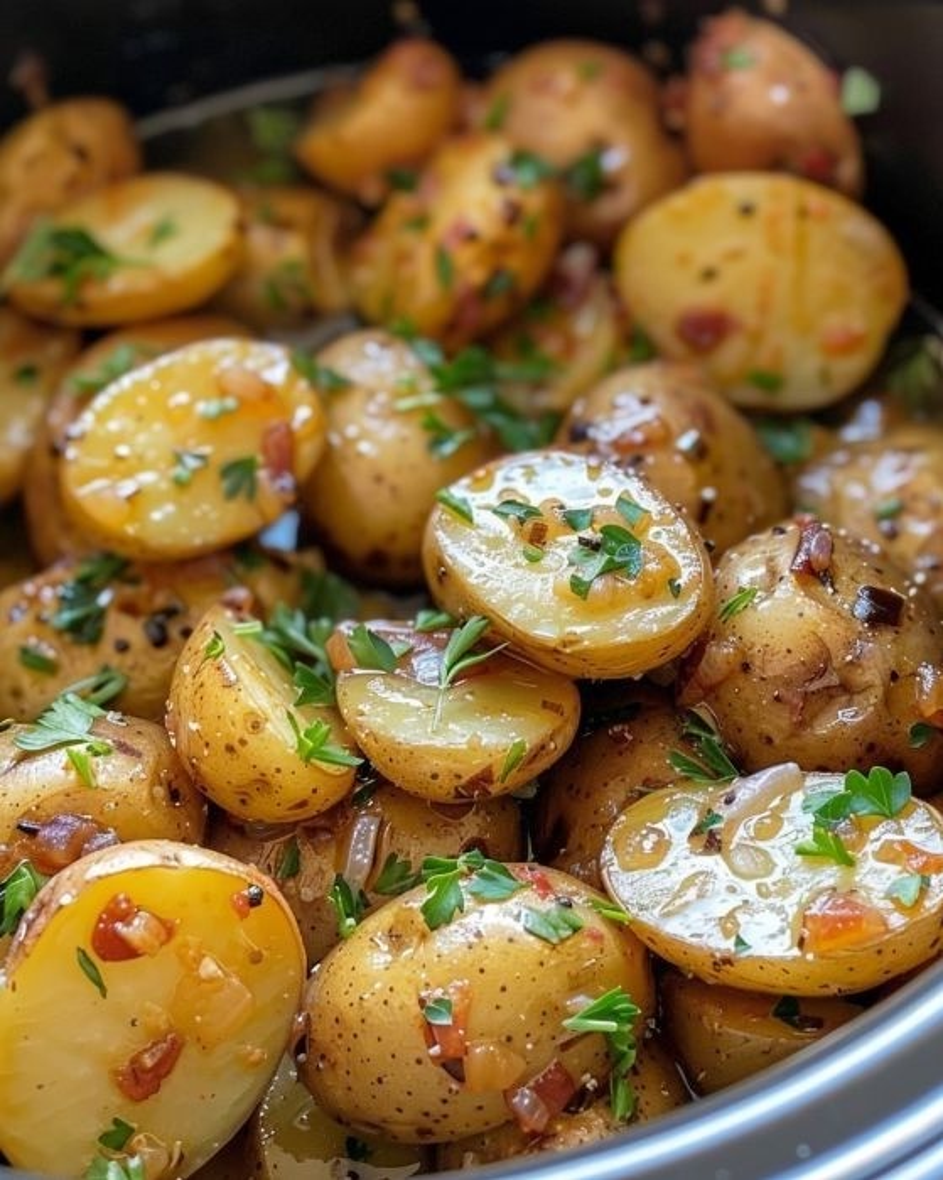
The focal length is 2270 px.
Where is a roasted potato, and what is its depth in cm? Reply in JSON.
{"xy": [471, 1005], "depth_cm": 30.1}
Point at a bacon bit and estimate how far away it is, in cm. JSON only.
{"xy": [66, 841], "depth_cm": 32.3}
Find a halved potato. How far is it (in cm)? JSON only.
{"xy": [569, 562], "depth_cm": 32.6}
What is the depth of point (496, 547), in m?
0.332
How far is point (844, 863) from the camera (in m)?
0.306
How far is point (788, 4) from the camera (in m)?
0.429
